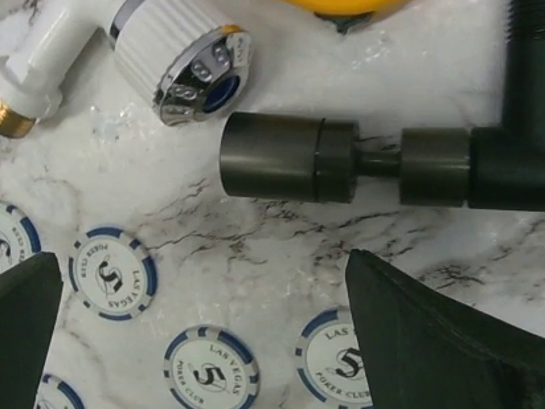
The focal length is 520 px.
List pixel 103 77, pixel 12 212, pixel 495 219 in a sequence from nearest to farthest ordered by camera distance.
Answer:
1. pixel 495 219
2. pixel 103 77
3. pixel 12 212

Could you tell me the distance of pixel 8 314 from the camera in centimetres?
10.8

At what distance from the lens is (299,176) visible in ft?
0.508

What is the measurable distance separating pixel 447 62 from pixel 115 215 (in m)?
0.133

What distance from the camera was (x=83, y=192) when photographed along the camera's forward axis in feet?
0.677

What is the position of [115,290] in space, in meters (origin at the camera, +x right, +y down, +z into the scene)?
(-0.065, 0.036, 0.211)

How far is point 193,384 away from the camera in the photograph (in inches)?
8.43

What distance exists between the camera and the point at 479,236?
0.570 ft

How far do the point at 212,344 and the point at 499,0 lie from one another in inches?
6.10

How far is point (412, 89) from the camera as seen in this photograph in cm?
16.8

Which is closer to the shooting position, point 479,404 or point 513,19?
point 479,404

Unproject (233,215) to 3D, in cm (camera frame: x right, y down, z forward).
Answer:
(-1.5, 0.4, 19.3)

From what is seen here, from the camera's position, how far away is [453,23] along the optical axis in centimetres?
16.0

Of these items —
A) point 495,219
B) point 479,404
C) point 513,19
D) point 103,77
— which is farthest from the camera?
point 103,77

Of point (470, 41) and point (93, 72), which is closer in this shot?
point (470, 41)

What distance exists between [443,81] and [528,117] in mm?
30

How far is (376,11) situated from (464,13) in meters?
0.029

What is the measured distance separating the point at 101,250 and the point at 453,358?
0.158m

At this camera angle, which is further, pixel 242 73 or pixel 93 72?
pixel 93 72

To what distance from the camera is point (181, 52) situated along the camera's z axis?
142 mm

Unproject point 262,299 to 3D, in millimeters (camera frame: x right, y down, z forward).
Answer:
(-4, 36, 198)

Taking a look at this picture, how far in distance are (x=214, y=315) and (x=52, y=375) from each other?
0.302ft

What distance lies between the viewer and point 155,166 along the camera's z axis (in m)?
0.196
